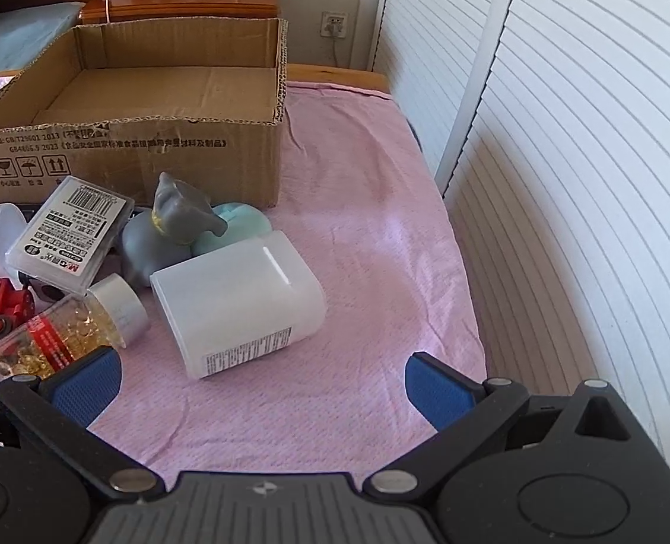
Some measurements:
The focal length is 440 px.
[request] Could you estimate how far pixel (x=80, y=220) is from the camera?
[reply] 244 millimeters
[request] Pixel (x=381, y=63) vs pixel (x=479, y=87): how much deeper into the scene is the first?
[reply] 617 millimeters
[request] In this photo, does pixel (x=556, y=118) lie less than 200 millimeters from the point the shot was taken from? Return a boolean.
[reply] False
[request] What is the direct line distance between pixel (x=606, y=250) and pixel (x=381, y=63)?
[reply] 1053 millimeters
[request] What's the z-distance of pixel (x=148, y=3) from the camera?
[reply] 808 millimeters
